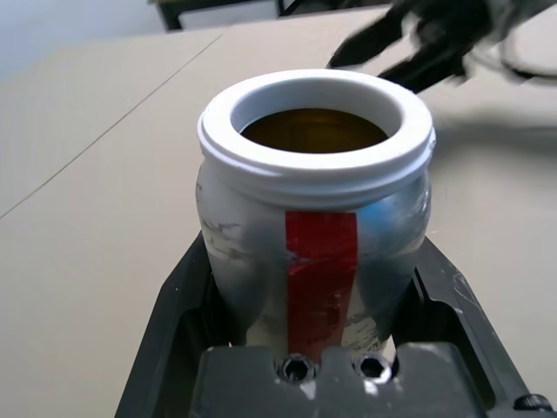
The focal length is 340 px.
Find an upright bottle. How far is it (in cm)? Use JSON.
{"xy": [312, 252], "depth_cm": 6.5}
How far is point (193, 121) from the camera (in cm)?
45.4
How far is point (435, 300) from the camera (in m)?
0.076
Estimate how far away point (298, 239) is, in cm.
6.5
